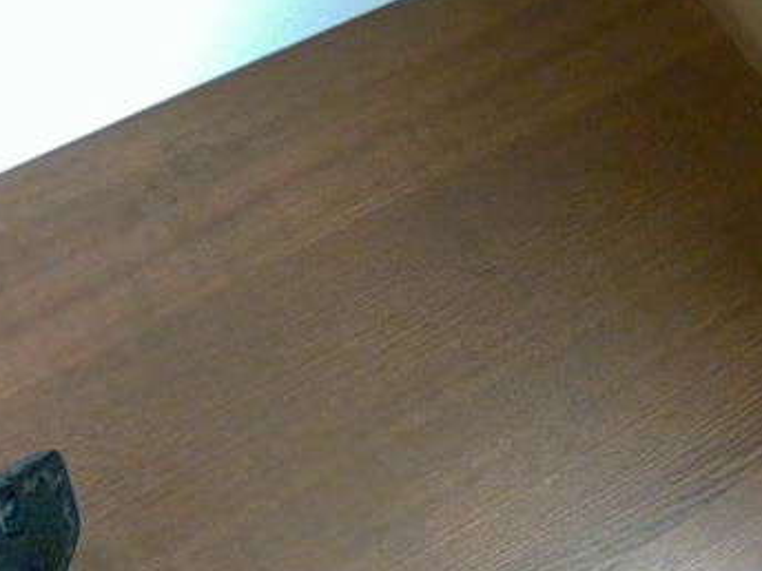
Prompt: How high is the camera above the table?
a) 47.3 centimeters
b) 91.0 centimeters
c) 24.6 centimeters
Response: a

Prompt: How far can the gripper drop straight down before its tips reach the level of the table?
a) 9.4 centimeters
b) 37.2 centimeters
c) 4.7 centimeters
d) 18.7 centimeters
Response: b

